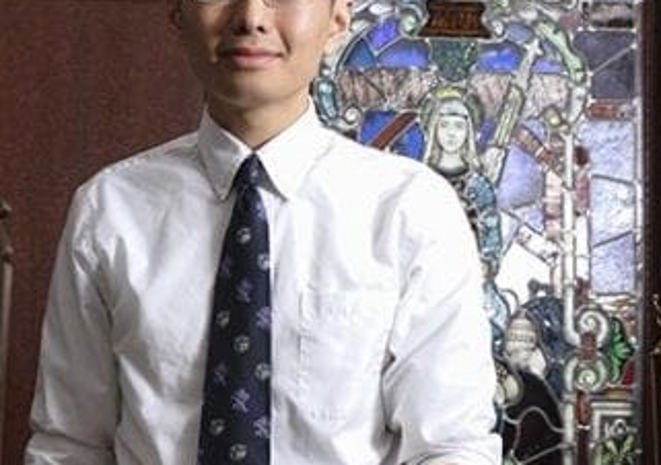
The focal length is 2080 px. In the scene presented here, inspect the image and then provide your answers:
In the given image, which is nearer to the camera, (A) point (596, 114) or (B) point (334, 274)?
(B) point (334, 274)

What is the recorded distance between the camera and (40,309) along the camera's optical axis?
3.35 metres

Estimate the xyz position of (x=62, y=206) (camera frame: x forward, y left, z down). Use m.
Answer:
(3.37, 0.44, -0.04)

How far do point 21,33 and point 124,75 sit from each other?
0.60 ft

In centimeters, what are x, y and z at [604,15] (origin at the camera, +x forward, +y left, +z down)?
(349, -45, -36)

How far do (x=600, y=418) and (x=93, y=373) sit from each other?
1.69m

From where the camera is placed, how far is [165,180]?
193cm

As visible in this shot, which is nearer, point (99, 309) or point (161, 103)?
point (99, 309)

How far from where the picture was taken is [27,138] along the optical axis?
3.39m

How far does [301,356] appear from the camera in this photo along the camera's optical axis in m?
1.80

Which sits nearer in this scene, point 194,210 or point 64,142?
point 194,210

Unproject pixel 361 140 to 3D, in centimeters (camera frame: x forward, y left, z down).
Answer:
(346, -5, -15)

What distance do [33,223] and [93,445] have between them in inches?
59.0

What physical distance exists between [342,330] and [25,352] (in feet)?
5.34

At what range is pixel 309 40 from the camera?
6.08ft

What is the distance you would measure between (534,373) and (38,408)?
1624 mm

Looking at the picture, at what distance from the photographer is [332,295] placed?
182 cm

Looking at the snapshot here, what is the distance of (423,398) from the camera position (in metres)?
1.77

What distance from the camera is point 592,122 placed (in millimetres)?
3472

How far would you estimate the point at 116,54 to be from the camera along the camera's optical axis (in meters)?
3.40

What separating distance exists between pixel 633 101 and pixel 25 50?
3.30 feet
